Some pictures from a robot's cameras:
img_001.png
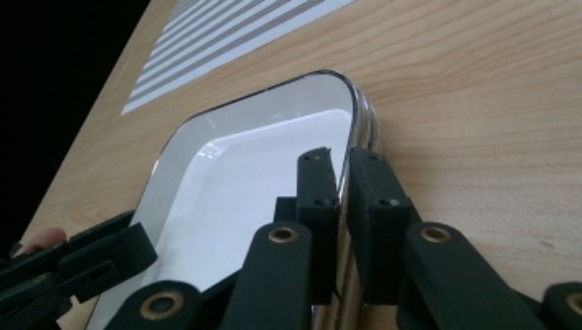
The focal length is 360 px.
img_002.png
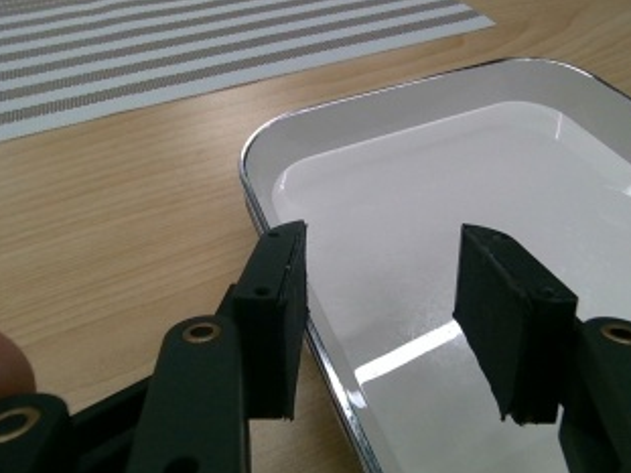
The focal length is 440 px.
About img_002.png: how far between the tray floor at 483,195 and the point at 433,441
Around 9.4 centimetres, point to point.
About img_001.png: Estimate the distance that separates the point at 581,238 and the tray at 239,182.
That's roughly 15.0 centimetres.
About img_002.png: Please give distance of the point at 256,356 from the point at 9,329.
It's about 11.8 centimetres.
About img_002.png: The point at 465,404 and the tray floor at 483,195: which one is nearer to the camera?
The point at 465,404 sits closer.
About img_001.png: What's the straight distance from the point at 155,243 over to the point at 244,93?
Somewhere around 11.7 centimetres.
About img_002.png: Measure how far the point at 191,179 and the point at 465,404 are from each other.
Around 13.9 centimetres.
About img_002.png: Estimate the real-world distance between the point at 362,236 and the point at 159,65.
I get 17.6 centimetres.
